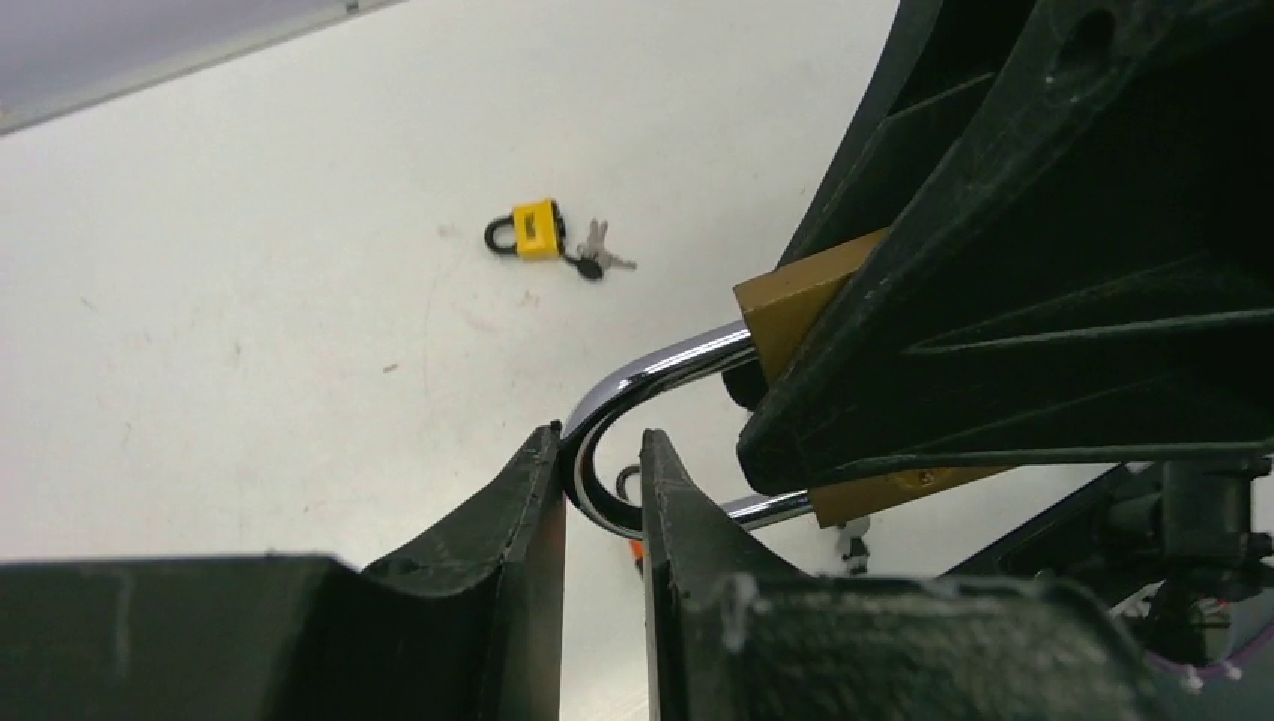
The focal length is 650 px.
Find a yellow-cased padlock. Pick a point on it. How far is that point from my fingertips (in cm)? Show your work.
Where the fingertips would meet: pixel (611, 442), depth ≈ 14.9 cm
Yellow-cased padlock: pixel (537, 221), depth ≈ 53.8 cm
Ahead = object depth - fingertip depth = 53.8 - 14.9 = 38.9 cm
Right of the fingertips ≈ -7.5 cm
Down from the fingertips ≈ -13.9 cm
Total distance = sqrt(ahead^2 + right^2 + down^2) = sqrt(38.9^2 + (-7.5)^2 + (-13.9)^2) = 42.0 cm
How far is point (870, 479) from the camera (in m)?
0.124
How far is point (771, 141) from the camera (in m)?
0.606
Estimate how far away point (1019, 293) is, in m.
0.089
